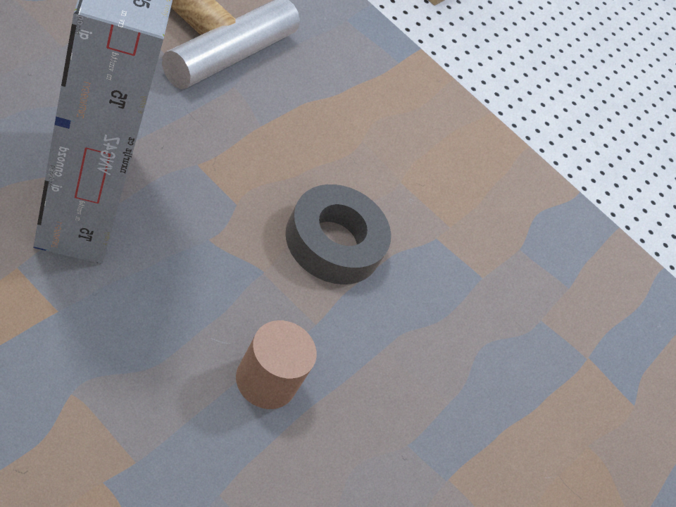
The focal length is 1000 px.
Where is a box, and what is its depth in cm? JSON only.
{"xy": [98, 122], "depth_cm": 48.0}
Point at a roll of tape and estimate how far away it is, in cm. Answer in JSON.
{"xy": [332, 253], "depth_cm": 60.8}
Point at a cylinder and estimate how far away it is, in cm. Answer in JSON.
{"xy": [275, 364], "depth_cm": 53.0}
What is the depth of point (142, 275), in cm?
57.7
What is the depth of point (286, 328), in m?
0.55
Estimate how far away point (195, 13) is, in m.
0.69
